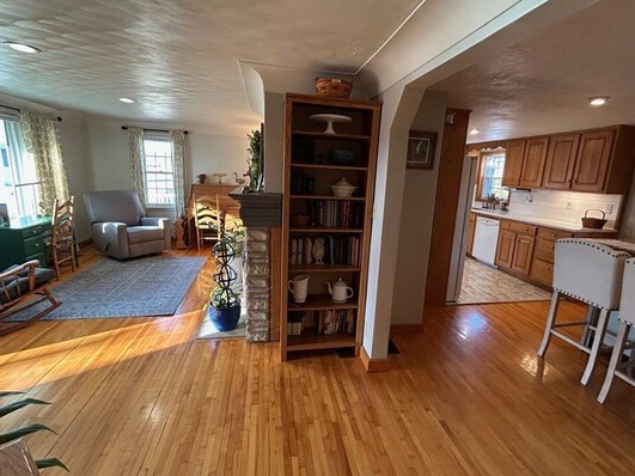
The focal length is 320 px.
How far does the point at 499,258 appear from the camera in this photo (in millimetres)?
5013

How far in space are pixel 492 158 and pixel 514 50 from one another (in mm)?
4896

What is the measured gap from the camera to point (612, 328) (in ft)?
9.00

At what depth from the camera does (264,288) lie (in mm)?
2751

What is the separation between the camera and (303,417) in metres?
1.96

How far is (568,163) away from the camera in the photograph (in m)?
4.15

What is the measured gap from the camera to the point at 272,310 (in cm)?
281

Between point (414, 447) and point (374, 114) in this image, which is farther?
point (374, 114)

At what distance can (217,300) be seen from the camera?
299 cm

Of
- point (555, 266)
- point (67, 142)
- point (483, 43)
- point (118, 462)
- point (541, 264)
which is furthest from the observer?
point (67, 142)

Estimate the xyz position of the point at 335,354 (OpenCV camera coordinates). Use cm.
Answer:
(16, 99, 266)

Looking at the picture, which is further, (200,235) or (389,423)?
(200,235)

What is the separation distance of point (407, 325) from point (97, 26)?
3.19 metres

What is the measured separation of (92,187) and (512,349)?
23.1 ft

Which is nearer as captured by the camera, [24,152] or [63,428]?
[63,428]

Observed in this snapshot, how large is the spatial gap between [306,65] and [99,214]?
468cm

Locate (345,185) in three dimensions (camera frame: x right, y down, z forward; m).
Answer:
(0.22, -0.40, 2.44)

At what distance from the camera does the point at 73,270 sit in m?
4.49

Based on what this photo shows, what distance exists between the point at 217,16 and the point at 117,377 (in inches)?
94.7

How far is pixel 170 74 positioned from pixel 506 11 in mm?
2622

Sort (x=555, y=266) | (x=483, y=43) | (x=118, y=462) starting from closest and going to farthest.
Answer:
(x=483, y=43)
(x=118, y=462)
(x=555, y=266)

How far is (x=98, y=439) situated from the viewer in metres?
1.80

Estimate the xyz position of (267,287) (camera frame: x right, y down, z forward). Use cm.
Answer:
(-43, 43, 275)
